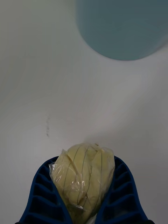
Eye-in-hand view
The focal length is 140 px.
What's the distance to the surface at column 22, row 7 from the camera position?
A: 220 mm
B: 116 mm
A
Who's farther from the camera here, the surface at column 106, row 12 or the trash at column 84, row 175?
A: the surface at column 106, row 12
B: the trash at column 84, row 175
A
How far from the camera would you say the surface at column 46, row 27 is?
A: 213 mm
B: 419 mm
A
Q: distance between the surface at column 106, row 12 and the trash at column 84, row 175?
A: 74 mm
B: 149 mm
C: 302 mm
B
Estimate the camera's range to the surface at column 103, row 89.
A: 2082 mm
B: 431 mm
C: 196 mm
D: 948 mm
C
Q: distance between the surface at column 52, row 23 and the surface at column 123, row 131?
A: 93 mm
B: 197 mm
B
